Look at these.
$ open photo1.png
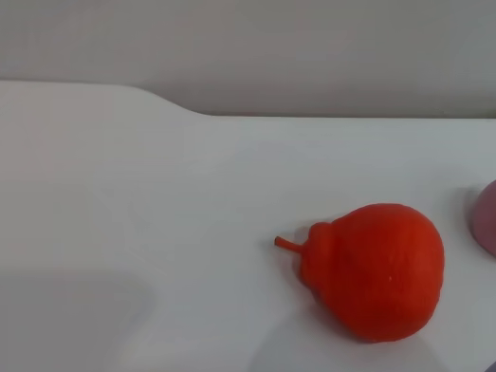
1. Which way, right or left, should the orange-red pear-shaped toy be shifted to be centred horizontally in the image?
left
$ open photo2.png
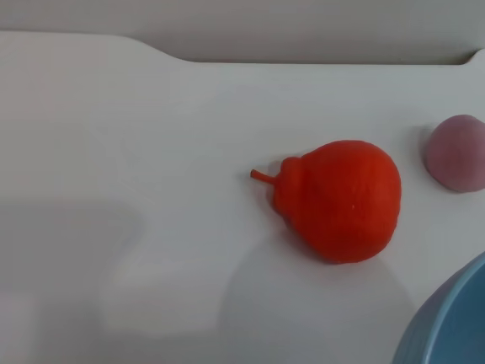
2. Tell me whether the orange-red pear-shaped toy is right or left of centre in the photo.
right
